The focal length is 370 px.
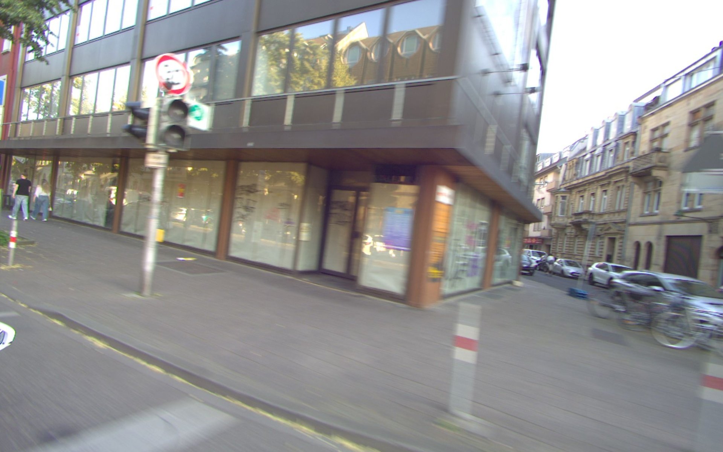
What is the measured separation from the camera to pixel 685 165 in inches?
239

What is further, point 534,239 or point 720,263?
point 534,239

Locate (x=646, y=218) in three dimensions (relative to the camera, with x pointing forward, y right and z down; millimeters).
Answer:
(27407, 20906, -1256)

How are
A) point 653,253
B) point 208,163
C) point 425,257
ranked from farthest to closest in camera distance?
point 653,253 > point 208,163 > point 425,257

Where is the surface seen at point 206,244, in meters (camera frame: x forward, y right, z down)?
(11.01, -4.65, 0.23)

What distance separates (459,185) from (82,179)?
50.8ft

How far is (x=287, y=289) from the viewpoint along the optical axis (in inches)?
306

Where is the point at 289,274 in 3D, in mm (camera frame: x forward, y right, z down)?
(9210, -1827, 919)

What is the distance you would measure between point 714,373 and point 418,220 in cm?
535

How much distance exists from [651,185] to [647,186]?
13.6 inches

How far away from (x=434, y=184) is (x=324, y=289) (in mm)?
3259

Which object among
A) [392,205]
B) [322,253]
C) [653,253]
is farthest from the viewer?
[653,253]

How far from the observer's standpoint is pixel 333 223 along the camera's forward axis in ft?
32.4

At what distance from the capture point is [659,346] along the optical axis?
739 centimetres

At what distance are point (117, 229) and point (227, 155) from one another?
280 inches

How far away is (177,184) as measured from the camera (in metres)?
12.0

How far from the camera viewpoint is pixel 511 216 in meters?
14.3

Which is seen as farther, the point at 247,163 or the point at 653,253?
the point at 653,253

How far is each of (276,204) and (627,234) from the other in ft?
101

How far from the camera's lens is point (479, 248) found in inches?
419

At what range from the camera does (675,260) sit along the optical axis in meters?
24.2

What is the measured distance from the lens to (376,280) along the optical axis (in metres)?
7.96
